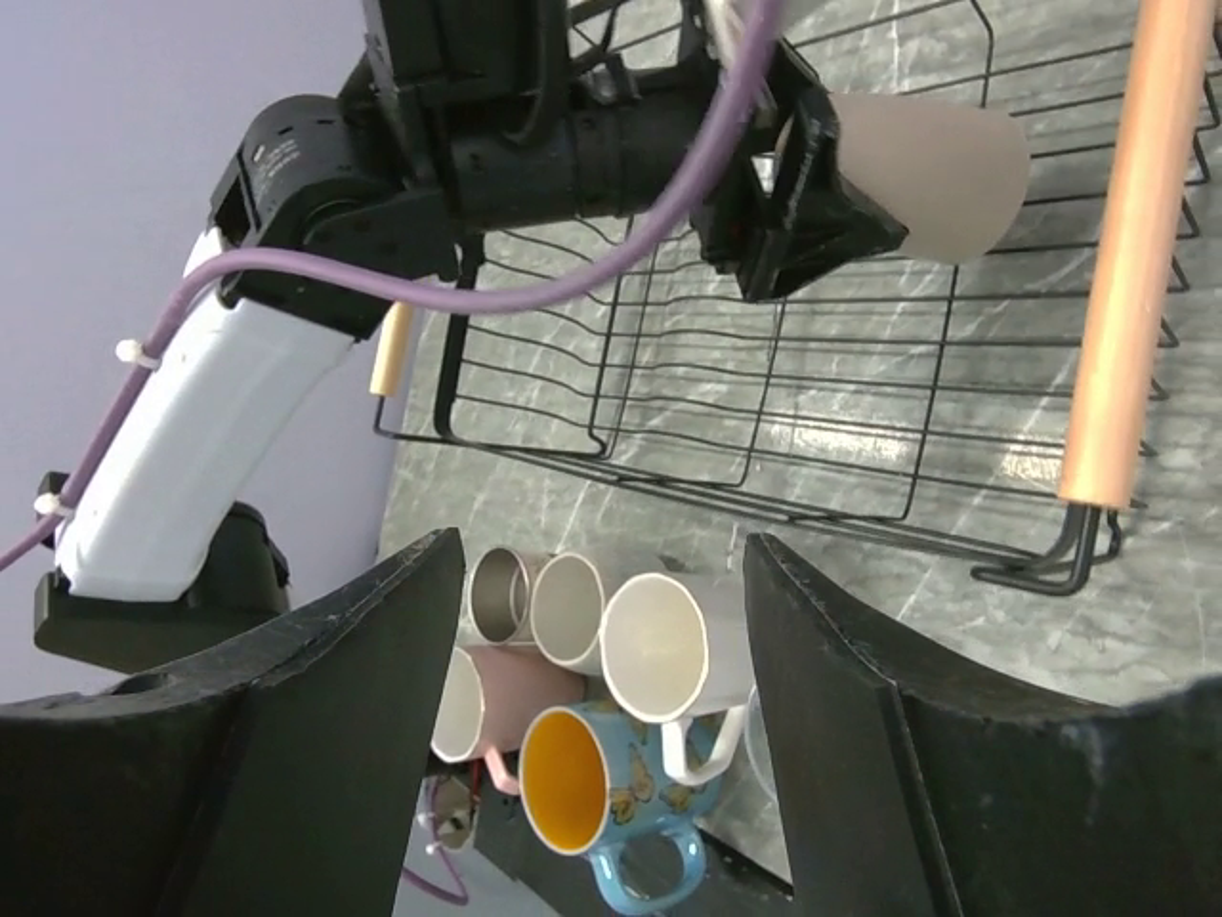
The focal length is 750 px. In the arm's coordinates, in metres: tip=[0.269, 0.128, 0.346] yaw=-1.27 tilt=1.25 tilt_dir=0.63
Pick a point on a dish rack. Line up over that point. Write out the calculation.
Dish rack: at (884, 405)
Going straight down, the gripper lands at: (1084, 601)
Gap right in the picture ≈ -0.097 m
Gap up in the picture ≈ 0.124 m
Picture right, in the arm's axes = (cos(yaw), sin(yaw)) = (cos(-1.27), sin(-1.27)) = (0.296, -0.955)
Picture up, in the arm's axes = (-sin(yaw), cos(yaw)) = (0.955, 0.296)
Move = gap right · picture right + gap up · picture up = -0.097 · (0.296, -0.955) + 0.124 · (0.955, 0.296) = (0.090, 0.129) m
Target = tip + move = (0.269, 0.128) + (0.090, 0.129) = (0.359, 0.257) m
Length of the move = √(0.090² + 0.129²) = 0.157 m
Lined up to begin with (within 0.02 m)? 0.157 ≥ 0.02, so no
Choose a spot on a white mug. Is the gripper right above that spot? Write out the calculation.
White mug: at (676, 650)
Going straight down, the gripper lands at: (1084, 601)
Gap right in the picture ≈ -0.207 m
Gap up in the picture ≈ -0.026 m
Picture right, in the arm's axes = (cos(yaw), sin(yaw)) = (cos(-1.27), sin(-1.27)) = (0.296, -0.955)
Picture up, in the arm's axes = (-sin(yaw), cos(yaw)) = (0.955, 0.296)
Move = gap right · picture right + gap up · picture up = -0.207 · (0.296, -0.955) + (-0.026) · (0.955, 0.296) = (-0.086, 0.190) m
Target = tip + move = (0.269, 0.128) + (-0.086, 0.190) = (0.183, 0.318) m
Length of the move = √((-0.086)² + 0.190²) = 0.209 m
Lined up (within 0.02 m)? 0.209 ≥ 0.02, so no
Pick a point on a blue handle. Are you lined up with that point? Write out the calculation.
Blue handle: at (680, 835)
Going straight down, the gripper lands at: (1084, 601)
Gap right in the picture ≈ -0.247 m
Gap up in the picture ≈ -0.146 m
Picture right, in the arm's axes = (cos(yaw), sin(yaw)) = (cos(-1.27), sin(-1.27)) = (0.296, -0.955)
Picture up, in the arm's axes = (-sin(yaw), cos(yaw)) = (0.955, 0.296)
Move = gap right · picture right + gap up · picture up = -0.247 · (0.296, -0.955) + (-0.146) · (0.955, 0.296) = (-0.213, 0.193) m
Target = tip + move = (0.269, 0.128) + (-0.213, 0.193) = (0.056, 0.321) m
Length of the move = √((-0.213)² + 0.193²) = 0.287 m
Lined up (within 0.02 m)? 0.287 ≥ 0.02, so no
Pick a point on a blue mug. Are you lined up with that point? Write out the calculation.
Blue mug: at (583, 782)
Going straight down, the gripper lands at: (1084, 601)
Gap right in the picture ≈ -0.291 m
Gap up in the picture ≈ -0.113 m
Picture right, in the arm's axes = (cos(yaw), sin(yaw)) = (cos(-1.27), sin(-1.27)) = (0.296, -0.955)
Picture up, in the arm's axes = (-sin(yaw), cos(yaw)) = (0.955, 0.296)
Move = gap right · picture right + gap up · picture up = -0.291 · (0.296, -0.955) + (-0.113) · (0.955, 0.296) = (-0.194, 0.244) m
Target = tip + move = (0.269, 0.128) + (-0.194, 0.244) = (0.075, 0.372) m
Length of the move = √((-0.194)² + 0.244²) = 0.312 m
Lined up (within 0.02 m)? 0.312 ≥ 0.02, so no
